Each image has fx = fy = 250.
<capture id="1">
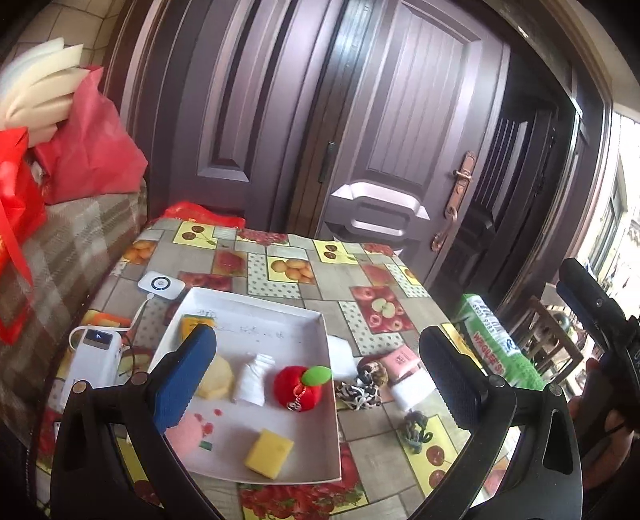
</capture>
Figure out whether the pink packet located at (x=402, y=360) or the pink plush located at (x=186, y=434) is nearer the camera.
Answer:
the pink plush
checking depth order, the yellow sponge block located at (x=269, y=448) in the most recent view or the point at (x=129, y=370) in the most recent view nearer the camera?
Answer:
the yellow sponge block located at (x=269, y=448) in the most recent view
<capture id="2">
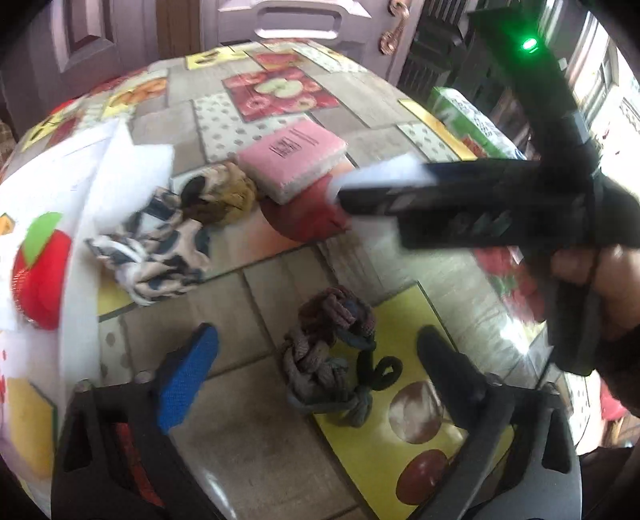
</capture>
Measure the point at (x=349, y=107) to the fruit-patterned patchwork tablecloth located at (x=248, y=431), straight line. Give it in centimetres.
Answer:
32.0cm
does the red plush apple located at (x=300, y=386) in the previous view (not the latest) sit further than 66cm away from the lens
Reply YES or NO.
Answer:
NO
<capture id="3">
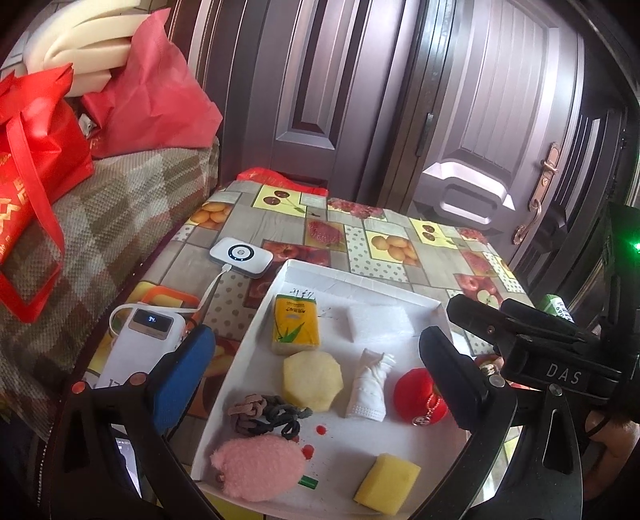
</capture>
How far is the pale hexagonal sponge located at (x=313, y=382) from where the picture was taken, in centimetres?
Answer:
22.6cm
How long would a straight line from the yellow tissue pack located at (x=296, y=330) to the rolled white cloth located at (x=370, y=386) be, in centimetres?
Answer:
10.2cm
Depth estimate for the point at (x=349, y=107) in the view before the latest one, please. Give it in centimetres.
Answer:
25.3cm
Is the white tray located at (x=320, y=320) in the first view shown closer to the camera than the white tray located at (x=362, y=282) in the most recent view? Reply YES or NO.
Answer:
NO
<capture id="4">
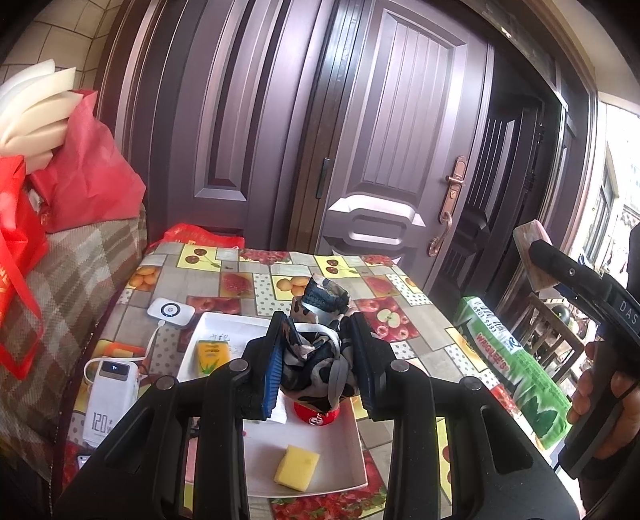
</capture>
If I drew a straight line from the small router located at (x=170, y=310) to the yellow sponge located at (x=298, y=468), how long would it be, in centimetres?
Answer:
37.1cm
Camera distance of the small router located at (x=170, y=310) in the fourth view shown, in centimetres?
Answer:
42.4cm
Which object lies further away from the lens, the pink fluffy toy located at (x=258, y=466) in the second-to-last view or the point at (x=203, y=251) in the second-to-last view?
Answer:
the point at (x=203, y=251) in the second-to-last view
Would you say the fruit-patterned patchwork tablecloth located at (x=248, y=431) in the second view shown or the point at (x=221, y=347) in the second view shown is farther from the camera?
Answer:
the point at (x=221, y=347) in the second view shown
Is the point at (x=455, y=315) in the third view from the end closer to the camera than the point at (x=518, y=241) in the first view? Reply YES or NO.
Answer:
YES
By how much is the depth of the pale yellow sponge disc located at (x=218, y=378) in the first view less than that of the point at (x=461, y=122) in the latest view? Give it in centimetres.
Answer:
60.9cm
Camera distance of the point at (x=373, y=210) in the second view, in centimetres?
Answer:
12.0cm
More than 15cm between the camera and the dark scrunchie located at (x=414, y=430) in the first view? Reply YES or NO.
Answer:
YES
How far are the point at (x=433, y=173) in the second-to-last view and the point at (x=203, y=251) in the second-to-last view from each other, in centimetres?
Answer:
82.2cm
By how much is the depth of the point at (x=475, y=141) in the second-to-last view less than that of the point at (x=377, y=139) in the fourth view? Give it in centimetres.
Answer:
19.0cm
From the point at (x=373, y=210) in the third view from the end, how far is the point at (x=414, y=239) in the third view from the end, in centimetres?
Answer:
3.5cm
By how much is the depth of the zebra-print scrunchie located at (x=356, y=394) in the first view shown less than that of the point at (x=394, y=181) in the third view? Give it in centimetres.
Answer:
39.5cm
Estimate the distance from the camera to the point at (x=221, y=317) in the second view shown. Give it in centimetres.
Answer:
13.0cm
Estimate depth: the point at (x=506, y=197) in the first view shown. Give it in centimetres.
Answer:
141.4cm
